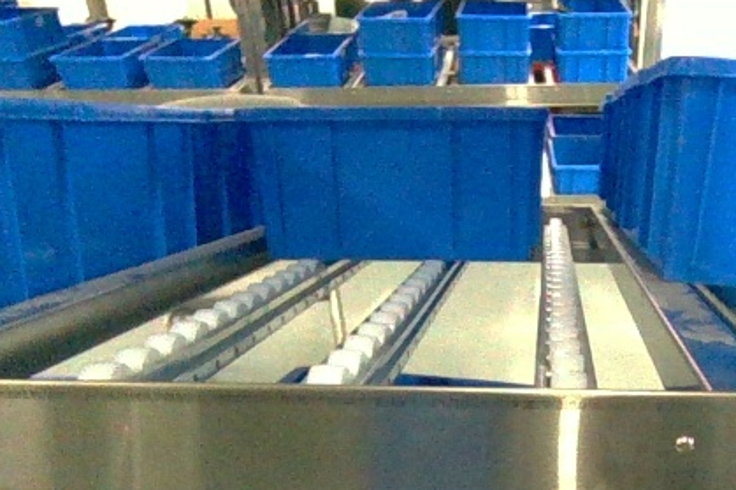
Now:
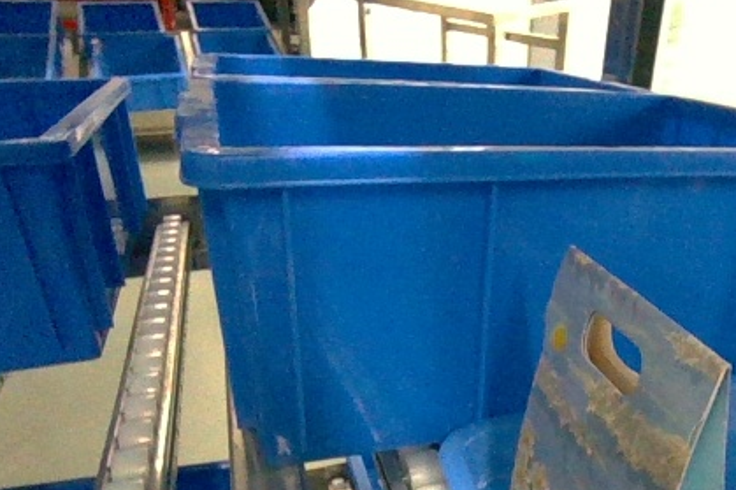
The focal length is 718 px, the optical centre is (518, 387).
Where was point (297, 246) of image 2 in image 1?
[720, 122]
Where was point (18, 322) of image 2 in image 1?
[490, 225]
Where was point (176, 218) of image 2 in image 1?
[558, 222]
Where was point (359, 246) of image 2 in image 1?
out of view
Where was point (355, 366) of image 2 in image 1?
out of view
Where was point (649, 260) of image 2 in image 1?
out of view
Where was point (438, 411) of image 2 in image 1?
out of view
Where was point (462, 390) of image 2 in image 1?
out of view
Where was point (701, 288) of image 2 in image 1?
out of view
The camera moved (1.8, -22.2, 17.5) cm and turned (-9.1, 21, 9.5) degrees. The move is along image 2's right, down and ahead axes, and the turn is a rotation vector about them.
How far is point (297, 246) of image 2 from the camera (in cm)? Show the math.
Match in image 1: (720, 122)
Lens distortion: small
Corrected for the turn = (720, 122) rotated by (9.1, -21, -9.5) degrees = (399, -19)
Shift in y = -19 − 246 = -265 px
Pixels from centre = -19 − 387 = -406 px
Depth = (focal length × move down − pixels from centre × move ahead) ÷ shift = (718 × (-22.2) − (-406) × 17.5) ÷ (-265) = (-15939.6 − (-7105)) ÷ (-265) = -8834.6 ÷ (-265) = 33.3 cm
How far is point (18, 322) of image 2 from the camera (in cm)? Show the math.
Match in image 1: (490, 225)
Lens distortion: too large to triangulate
Depth ≈ 51.8 cm
